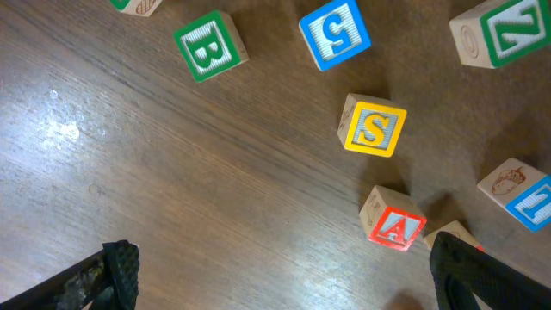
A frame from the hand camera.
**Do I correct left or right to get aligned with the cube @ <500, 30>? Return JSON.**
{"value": "right"}

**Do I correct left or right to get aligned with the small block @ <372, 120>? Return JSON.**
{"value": "right"}

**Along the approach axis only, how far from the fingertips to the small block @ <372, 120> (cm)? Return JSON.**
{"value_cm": 8.5}

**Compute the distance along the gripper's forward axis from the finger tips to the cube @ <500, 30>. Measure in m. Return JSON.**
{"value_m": 0.085}

